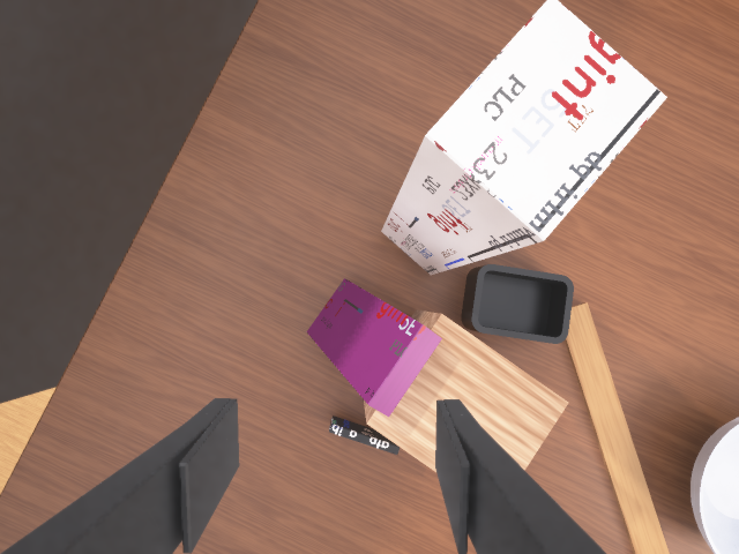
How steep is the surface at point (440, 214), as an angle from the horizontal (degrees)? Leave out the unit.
90
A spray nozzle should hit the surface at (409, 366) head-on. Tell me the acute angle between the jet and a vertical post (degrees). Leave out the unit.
25
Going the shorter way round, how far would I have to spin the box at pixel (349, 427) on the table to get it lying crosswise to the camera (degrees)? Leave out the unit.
19
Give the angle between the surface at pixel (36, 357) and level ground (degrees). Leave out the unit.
90
